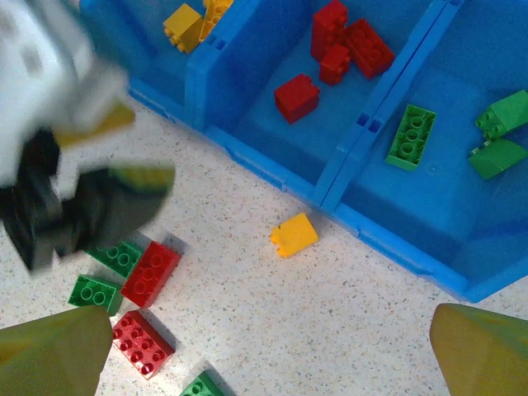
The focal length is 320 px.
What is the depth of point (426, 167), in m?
0.35
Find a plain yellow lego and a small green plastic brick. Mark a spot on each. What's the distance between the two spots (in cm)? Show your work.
Plain yellow lego: at (295, 234), depth ~ 32.2 cm
Small green plastic brick: at (406, 153), depth ~ 33.4 cm
Gap in the image plane ~ 14.3 cm
Depth gap = 33.4 - 32.2 = 1.2 cm
Distance = sqrt(gap in the image plane**2 + depth gap**2) = sqrt(14.3**2 + 1.2**2) = 14.4 cm
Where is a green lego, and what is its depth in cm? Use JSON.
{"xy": [499, 154], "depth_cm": 31.6}
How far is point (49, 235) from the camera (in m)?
0.15
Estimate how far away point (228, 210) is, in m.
0.37
